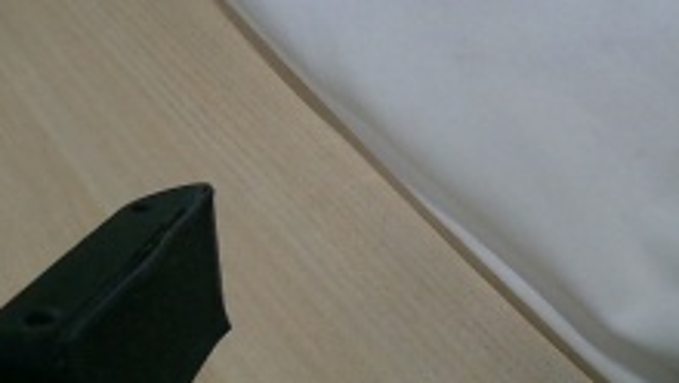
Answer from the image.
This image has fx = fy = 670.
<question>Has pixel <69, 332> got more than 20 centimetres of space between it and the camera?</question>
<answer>Nope</answer>
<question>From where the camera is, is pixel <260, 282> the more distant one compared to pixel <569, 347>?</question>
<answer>Yep</answer>
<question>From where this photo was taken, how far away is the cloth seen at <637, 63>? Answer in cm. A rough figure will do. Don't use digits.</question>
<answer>Seventeen centimetres</answer>
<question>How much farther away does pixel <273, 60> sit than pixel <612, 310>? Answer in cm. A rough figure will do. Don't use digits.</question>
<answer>Six centimetres</answer>
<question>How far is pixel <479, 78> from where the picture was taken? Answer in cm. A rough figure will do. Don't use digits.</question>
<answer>Eighteen centimetres</answer>
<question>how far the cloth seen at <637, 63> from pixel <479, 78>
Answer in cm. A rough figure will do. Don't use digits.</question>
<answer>Four centimetres</answer>
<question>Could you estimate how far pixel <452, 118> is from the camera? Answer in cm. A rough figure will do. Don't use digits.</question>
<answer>Eighteen centimetres</answer>
